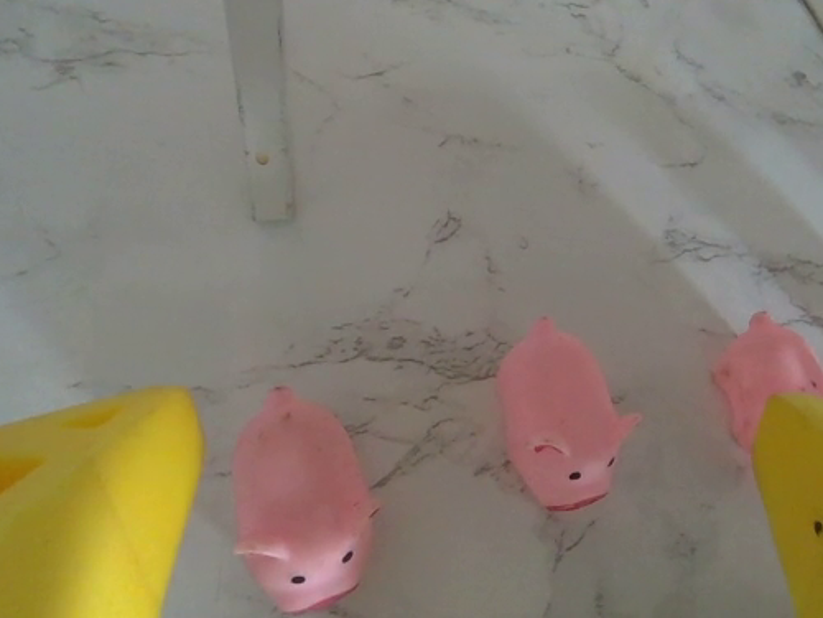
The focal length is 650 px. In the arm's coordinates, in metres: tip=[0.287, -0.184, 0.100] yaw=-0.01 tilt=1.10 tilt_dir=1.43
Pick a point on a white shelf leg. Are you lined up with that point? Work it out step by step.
White shelf leg: pixel (252, 30)
Where the gripper would land if it went straight down: (395, 517)
Offset right in the picture ≈ -0.049 m
Offset up in the picture ≈ 0.084 m
Picture right, in the arm's axes = (cos(yaw), sin(yaw)) = (cos(-0.01), sin(-0.01)) = (1.000, -0.010)
Picture up, in the arm's axes = (-sin(yaw), cos(yaw)) = (0.010, 1.000)
Move = offset right * picture right + offset up * picture up = -0.049 * (1.000, -0.010) + 0.084 * (0.010, 1.000) = (-0.048, 0.084) m
Target = tip + move = (0.287, -0.184) + (-0.048, 0.084) = (0.239, -0.100) m
Length of the move = sqrt((-0.048)^2 + 0.084^2) = 0.097 m
Lined up (within 0.02 m)? 0.097 >= 0.02, so no
